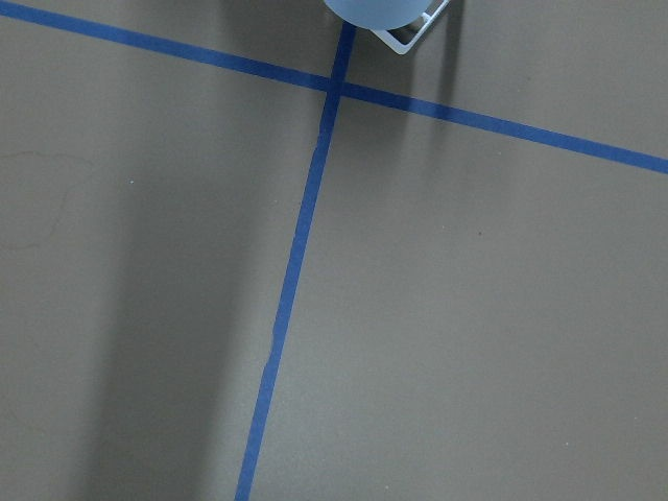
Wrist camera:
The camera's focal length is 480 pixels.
### what is distance of the spot at pixel <67, 176> to the camera
In centimetres, please.
33.6

### Give me the range from the camera to the spot at pixel <230, 82>. In centimetres, please.
33.6

### i need the depth for the spot at pixel <405, 311>
In centimetres, please.
34.9

### Compute the norm of the vector from the spot at pixel <337, 233> to the spot at pixel <352, 60>. In centimetres, please.
12.2

### Please report the distance between the lens and the spot at pixel <337, 233>. In centimetres, please.
34.4

### what depth is the spot at pixel <248, 242> at
In centimetres, please.
34.3

